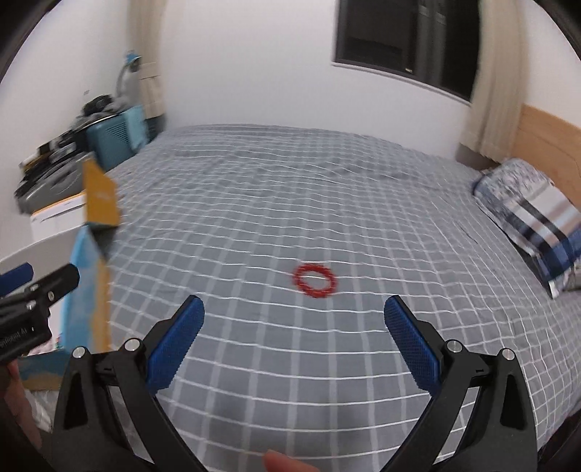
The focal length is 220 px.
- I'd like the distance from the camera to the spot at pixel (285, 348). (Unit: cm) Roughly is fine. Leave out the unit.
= 27
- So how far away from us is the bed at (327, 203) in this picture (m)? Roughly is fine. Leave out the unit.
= 0.62
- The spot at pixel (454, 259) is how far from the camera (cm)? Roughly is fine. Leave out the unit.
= 44
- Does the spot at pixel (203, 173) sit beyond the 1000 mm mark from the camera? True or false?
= False
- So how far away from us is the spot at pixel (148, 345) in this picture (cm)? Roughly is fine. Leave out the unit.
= 6
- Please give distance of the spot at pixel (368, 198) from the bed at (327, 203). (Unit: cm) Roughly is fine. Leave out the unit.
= 15
